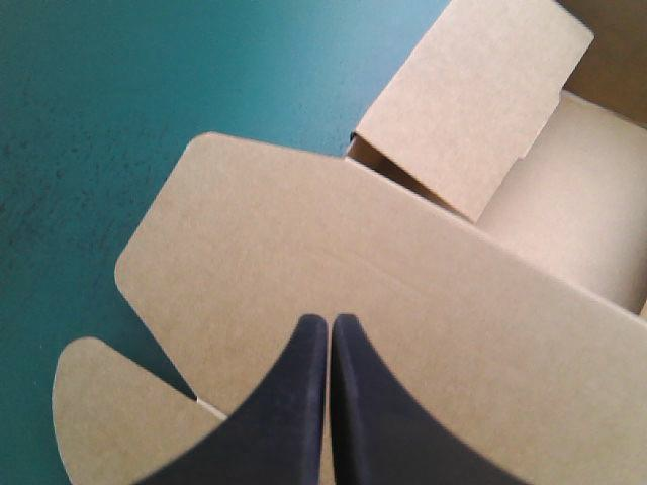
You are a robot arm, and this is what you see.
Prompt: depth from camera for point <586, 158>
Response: Point <586, 158> sits about 40.7 cm away.

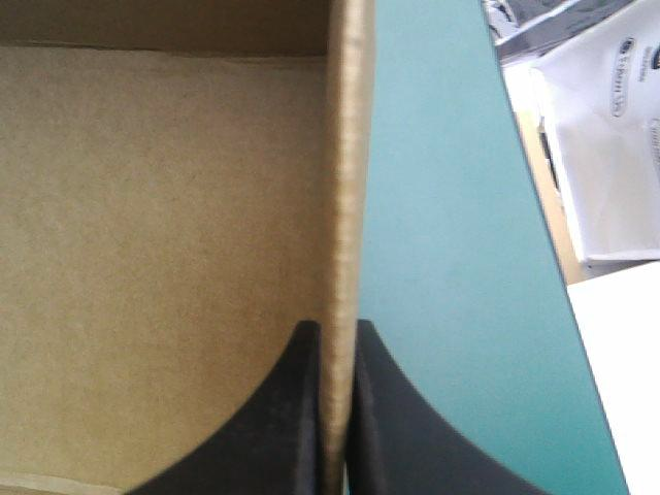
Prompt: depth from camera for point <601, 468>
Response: Point <601, 468> sits about 28.3 cm away.

